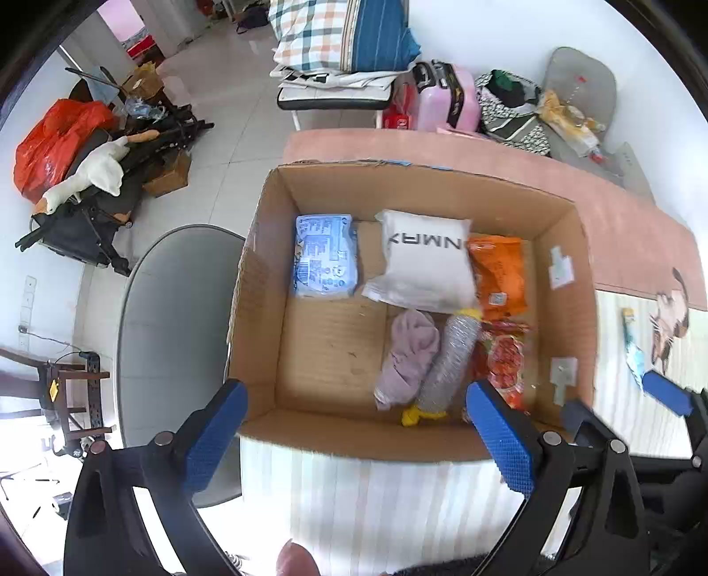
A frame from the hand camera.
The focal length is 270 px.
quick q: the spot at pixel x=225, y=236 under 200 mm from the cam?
nope

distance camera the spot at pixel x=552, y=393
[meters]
approximately 0.240 m

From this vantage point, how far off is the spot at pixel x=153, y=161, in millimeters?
approximately 1171 mm

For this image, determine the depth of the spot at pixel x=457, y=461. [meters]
approximately 0.170 m

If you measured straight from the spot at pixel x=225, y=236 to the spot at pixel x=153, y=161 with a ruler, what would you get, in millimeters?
approximately 1586 mm

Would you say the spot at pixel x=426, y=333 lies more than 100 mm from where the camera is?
yep

